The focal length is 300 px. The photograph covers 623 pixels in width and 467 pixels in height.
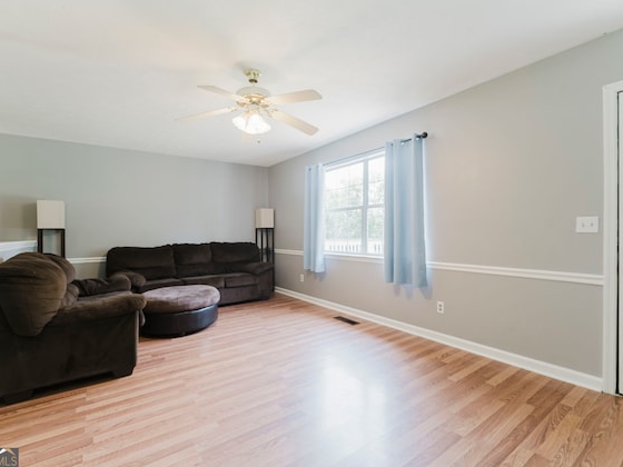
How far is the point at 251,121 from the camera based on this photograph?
7.79 feet

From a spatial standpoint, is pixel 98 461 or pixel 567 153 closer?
pixel 98 461

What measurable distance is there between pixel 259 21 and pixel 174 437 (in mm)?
2469

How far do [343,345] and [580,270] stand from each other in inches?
77.7

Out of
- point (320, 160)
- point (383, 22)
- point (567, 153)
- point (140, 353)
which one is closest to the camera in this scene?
point (383, 22)

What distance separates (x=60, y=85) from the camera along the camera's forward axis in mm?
2526

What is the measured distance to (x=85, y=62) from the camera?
2.22m

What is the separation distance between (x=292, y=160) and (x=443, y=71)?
122 inches

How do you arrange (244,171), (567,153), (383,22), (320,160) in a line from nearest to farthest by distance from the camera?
(383,22) → (567,153) → (320,160) → (244,171)

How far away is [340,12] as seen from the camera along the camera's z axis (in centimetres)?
177

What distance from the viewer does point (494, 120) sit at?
8.58 ft

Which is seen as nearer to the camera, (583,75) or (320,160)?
(583,75)

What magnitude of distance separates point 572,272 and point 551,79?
57.6 inches

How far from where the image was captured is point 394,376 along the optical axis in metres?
2.30

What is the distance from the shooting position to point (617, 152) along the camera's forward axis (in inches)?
80.3

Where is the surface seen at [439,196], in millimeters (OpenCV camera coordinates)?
(1284, -374, 3015)

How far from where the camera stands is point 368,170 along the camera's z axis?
394 centimetres

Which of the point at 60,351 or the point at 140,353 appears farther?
the point at 140,353

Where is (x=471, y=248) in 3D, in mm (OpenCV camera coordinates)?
(1475, 139, 2790)

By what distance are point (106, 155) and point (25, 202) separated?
118cm

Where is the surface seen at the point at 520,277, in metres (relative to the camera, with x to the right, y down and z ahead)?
(1.70, 0.36, 2.48)

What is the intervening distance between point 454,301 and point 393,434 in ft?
5.36

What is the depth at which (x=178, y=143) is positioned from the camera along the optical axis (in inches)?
169
